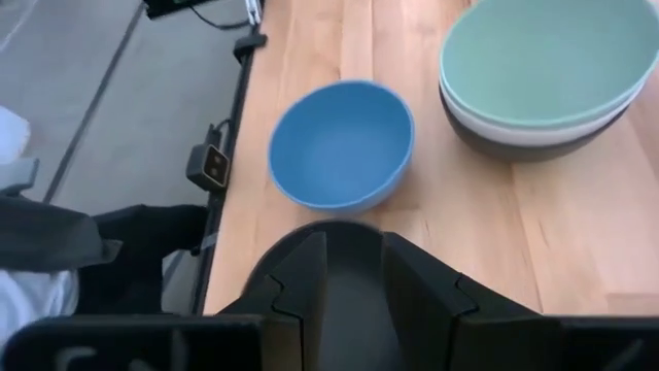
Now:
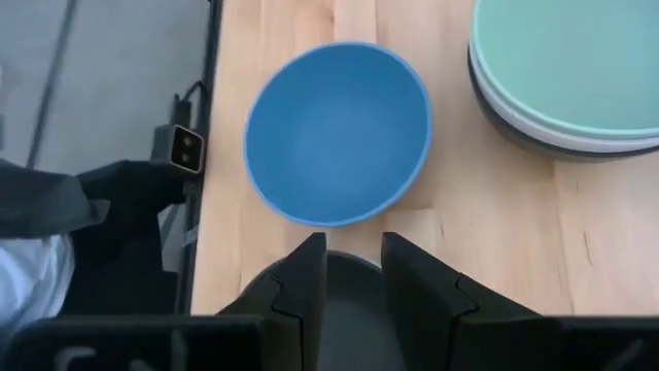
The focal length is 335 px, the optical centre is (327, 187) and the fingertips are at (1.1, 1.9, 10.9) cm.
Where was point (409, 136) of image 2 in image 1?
[397, 147]
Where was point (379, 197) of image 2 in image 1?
[369, 189]
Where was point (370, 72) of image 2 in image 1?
[367, 103]
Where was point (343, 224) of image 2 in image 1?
[344, 206]
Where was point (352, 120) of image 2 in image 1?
[352, 142]
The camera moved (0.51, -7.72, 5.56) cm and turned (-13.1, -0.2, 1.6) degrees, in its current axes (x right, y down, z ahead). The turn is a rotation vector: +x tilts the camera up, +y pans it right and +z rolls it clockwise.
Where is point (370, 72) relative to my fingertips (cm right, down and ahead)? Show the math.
In image 1: (367, 103)
Lens distortion: small
With the camera's turn undone = (367, 103) rotated by (13.1, 0.2, -1.6) degrees = (368, 14)
Shift in y = 14 - 72 = -58 px
Pixels from centre = 14 - 187 = -173 px
Depth = (focal length * move down - pixels from centre * move ahead) / shift = (335 * (-7.72) - (-173) * 5.56) / (-58) = (-2586.2 - (-961.88)) / (-58) = -1624.32 / (-58) = 28.0 cm
Right of the camera = (x - centre x) * depth / focal length = (370 - 327) * 28.0 / 335 = 3.6 cm
Down from the camera = (y - centre y) * depth / focal length = (72 - 187) * 28.0 / 335 = -9.6 cm
Offset = (right, down, depth) - fingertips = (3.6, -9.6, 28.0) - (1.1, 1.9, 10.9) = (2.5, -11.5, 17.1) cm
Would closing now pinch that exact spot? no
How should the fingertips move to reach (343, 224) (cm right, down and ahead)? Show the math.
In image 1: (344, 206)
Lens distortion: small
With the camera's turn undone = (344, 206) rotated by (13.1, 0.2, -1.6) degrees = (345, 128)
Shift in y = 128 - 224 = -96 px
Pixels from centre = 128 - 187 = -59 px
Depth = (focal length * move down - pixels from centre * move ahead) / shift = (335 * (-7.72) - (-59) * 5.56) / (-96) = (-2586.2 - (-328.04)) / (-96) = -2258.16 / (-96) = 23.5 cm
Right of the camera = (x - centre x) * depth / focal length = (343 - 327) * 23.5 / 335 = 1.1 cm
Down from the camera = (y - centre y) * depth / focal length = (224 - 187) * 23.5 / 335 = 2.6 cm
Offset = (right, down, depth) - fingertips = (1.1, 2.6, 23.5) - (1.1, 1.9, 10.9) = (0.0, 0.7, 12.6) cm
Would closing now pinch that exact spot? no
